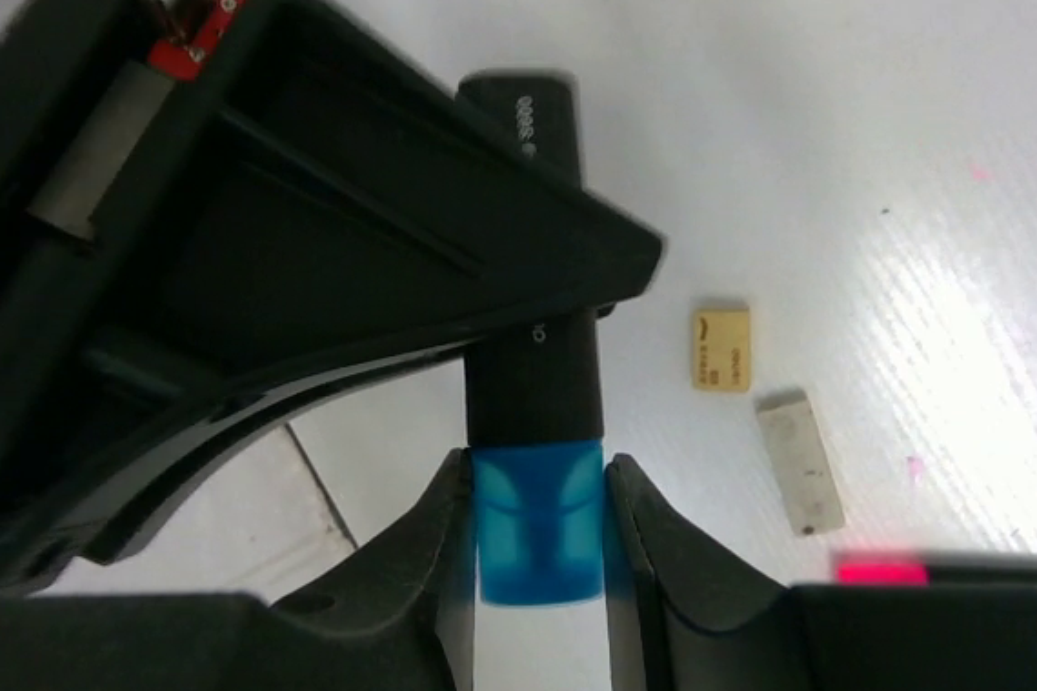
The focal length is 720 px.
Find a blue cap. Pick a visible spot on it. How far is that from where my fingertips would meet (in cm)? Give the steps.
Where the fingertips would meet: at (543, 470), depth ≈ 14.9 cm
Blue cap: at (539, 526), depth ≈ 13.5 cm
Ahead = object depth - fingertip depth = 13.5 - 14.9 = -1.4 cm
Right of the fingertips ≈ -0.1 cm
Down from the fingertips ≈ 0.9 cm
Straight-line distance = √(ahead² + right² + down²) = √((-1.4)² + (-0.1)² + 0.9²) = 1.7 cm
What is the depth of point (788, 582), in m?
0.30
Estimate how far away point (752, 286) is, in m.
0.28
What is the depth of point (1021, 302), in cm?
25.3
